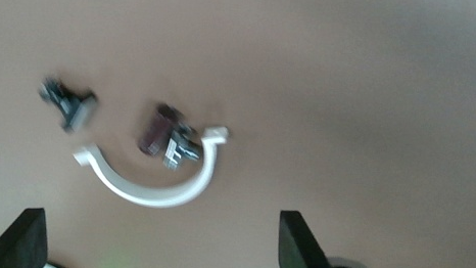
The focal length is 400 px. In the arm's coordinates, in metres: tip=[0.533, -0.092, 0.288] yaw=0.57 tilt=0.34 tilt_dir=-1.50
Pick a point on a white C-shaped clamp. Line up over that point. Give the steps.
White C-shaped clamp: pixel (180, 194)
Spot straight below the gripper: (222, 37)
Offset right in the picture ≈ -0.051 m
Offset up in the picture ≈ -0.211 m
Picture right, in the arm's axes = (cos(yaw), sin(yaw)) = (cos(0.57), sin(0.57)) = (0.842, 0.540)
Picture up, in the arm's axes = (-sin(yaw), cos(yaw)) = (-0.540, 0.842)
Move = offset right × picture right + offset up × picture up = -0.051 × (0.842, 0.540) + (-0.211) × (-0.540, 0.842) = (0.071, -0.205) m
Target = tip + move = (0.533, -0.092) + (0.071, -0.205) = (0.604, -0.297) m
Distance to move = √(0.071² + (-0.205)²) = 0.217 m
Lined up before the move (within 0.02 m)? 0.217 ≥ 0.02, so no
